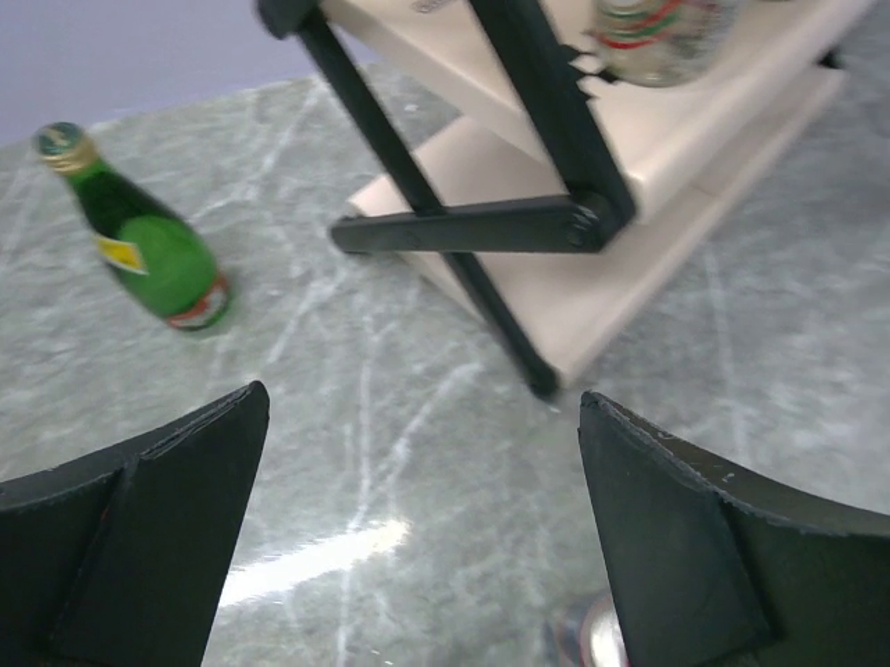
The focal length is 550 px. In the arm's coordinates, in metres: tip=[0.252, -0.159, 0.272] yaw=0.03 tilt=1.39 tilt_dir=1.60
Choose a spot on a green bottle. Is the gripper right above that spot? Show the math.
Green bottle: pixel (156, 256)
Going straight down, the gripper lands at: (432, 544)
Gap right in the image ~ -0.195 m
Gap up in the image ~ 0.171 m
Image right, in the arm's axes = (cos(yaw), sin(yaw)) = (cos(0.03), sin(0.03)) = (1.000, 0.030)
Image up, in the arm's axes = (-sin(yaw), cos(yaw)) = (-0.030, 1.000)
Move = gap right * image right + gap up * image up = -0.195 * (1.000, 0.030) + 0.171 * (-0.030, 1.000) = (-0.200, 0.165) m
New position = tip + move = (0.252, -0.159) + (-0.200, 0.165) = (0.052, 0.006) m
Length of the move = sqrt((-0.200)**2 + 0.165**2) = 0.259 m
Lined up (within 0.02 m)? 0.259 >= 0.02, so no
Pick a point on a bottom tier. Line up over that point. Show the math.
Bottom tier: pixel (573, 302)
Going straight down, the gripper lands at: (432, 544)
Gap right in the image ~ 0.107 m
Gap up in the image ~ 0.180 m
Image right, in the arm's axes = (cos(yaw), sin(yaw)) = (cos(0.03), sin(0.03)) = (1.000, 0.030)
Image up, in the arm's axes = (-sin(yaw), cos(yaw)) = (-0.030, 1.000)
Move = gap right * image right + gap up * image up = 0.107 * (1.000, 0.030) + 0.180 * (-0.030, 1.000) = (0.102, 0.183) m
New position = tip + move = (0.252, -0.159) + (0.102, 0.183) = (0.354, 0.024) m
Length of the move = sqrt(0.102**2 + 0.183**2) = 0.210 m
Already lined up (within 0.02 m)? 0.210 >= 0.02, so no
